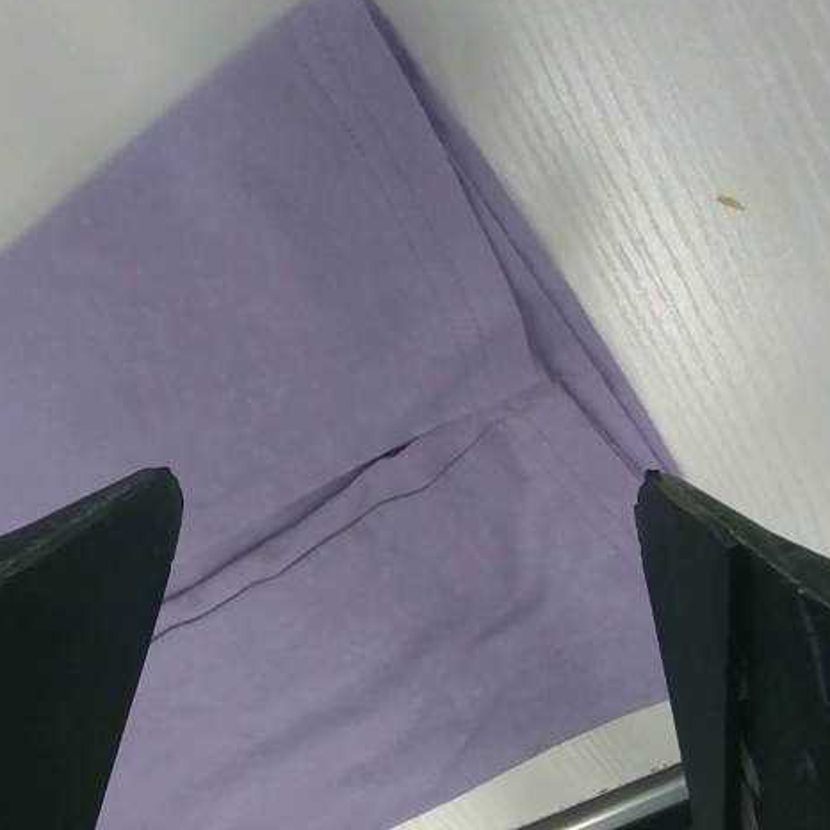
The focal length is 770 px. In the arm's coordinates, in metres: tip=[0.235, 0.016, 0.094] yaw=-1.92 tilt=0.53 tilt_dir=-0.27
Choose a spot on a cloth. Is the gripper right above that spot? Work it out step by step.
Cloth: at (282, 321)
Where the gripper would land: (424, 366)
Error right in the picture ~ -0.041 m
Error up in the picture ~ 0.014 m
Picture right, in the arm's axes = (cos(yaw), sin(yaw)) = (cos(-1.92), sin(-1.92)) = (-0.342, -0.940)
Picture up, in the arm's axes = (-sin(yaw), cos(yaw)) = (0.940, -0.342)
Move = error right * picture right + error up * picture up = -0.041 * (-0.342, -0.940) + 0.014 * (0.940, -0.342) = (0.027, 0.034) m
New position = tip + move = (0.235, 0.016) + (0.027, 0.034) = (0.262, 0.050) m
Length of the move = sqrt(0.027**2 + 0.034**2) = 0.043 m
Lined up (within 0.02 m)? 0.043 >= 0.02, so no
